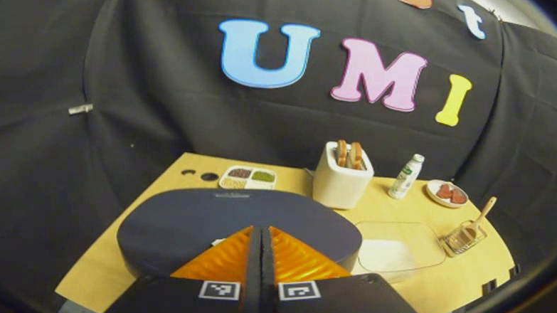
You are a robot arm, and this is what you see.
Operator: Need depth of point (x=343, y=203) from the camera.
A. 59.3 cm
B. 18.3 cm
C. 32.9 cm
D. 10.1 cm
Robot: A.
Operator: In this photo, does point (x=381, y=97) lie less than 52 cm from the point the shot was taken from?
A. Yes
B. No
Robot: B.
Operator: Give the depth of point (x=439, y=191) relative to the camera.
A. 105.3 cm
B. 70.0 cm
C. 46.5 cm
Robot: B.
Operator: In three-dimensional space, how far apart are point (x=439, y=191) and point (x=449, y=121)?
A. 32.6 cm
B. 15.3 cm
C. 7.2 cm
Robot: A.
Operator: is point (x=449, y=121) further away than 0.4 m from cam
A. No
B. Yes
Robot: B.
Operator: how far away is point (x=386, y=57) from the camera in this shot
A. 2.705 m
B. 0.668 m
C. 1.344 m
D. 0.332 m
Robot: B.
